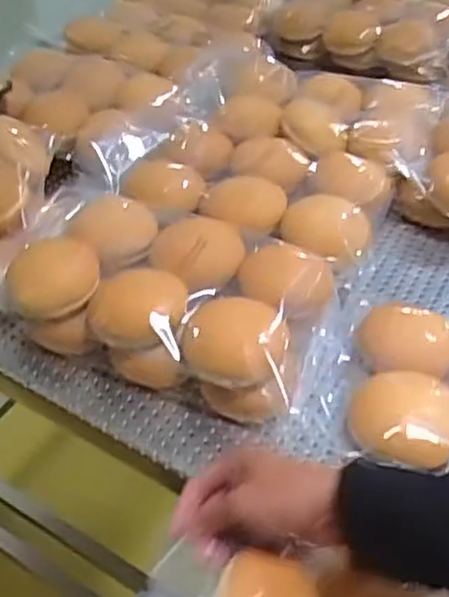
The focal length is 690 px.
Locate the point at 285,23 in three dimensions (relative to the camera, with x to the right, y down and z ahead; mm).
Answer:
(101, -457, 1160)

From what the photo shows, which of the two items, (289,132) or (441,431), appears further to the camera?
(289,132)

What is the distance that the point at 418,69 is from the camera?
3.666 ft

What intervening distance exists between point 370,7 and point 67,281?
2.517ft

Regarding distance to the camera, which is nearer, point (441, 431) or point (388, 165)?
point (441, 431)

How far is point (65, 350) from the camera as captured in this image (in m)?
0.699

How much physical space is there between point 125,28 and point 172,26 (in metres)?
0.077

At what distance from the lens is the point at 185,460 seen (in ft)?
2.033

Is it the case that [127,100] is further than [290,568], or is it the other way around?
[127,100]

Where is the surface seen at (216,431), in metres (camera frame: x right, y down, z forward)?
(-0.008, 0.124, 0.650)

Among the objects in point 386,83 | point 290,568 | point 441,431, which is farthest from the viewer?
point 386,83

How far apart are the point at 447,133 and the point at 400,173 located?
102 millimetres

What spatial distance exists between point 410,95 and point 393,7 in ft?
1.003

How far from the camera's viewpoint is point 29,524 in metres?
1.281

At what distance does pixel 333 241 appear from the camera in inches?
30.83

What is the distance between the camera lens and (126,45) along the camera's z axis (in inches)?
42.61

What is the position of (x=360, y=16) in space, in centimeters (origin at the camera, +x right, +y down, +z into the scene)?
(21.8, -45.6, 113.8)

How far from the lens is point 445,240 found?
0.851 m

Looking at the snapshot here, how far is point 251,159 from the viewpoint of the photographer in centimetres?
86.4

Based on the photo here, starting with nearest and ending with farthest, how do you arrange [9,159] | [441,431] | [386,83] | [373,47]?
[441,431]
[9,159]
[386,83]
[373,47]

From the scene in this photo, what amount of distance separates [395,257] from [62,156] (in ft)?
1.468

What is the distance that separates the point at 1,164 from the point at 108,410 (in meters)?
0.341

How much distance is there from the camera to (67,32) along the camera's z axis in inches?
42.75
